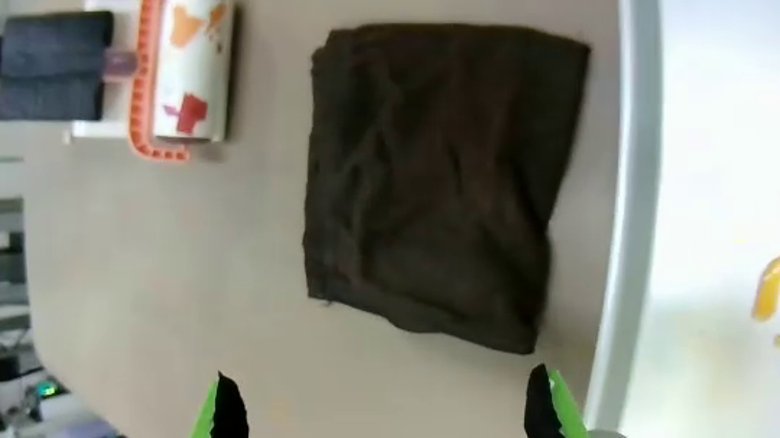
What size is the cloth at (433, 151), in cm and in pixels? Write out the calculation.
True span ≈ 16.9 cm
Endpoints: (402, 327), (457, 24)
Apparent span = √((457 - 402)² + (327 - 24)²) = 308 px
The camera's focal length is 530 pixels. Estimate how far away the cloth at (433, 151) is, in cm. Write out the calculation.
Distance = focal length × true span / apparent span = 530 × 16.9 / 308 = 29.1 cm
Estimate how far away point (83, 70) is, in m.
0.334
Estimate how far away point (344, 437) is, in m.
0.341
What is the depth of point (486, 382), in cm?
27.9
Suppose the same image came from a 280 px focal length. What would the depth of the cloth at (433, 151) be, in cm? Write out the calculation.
Distance = focal length × true span / apparent span = 280 × 16.9 / 308 = 15.4 cm
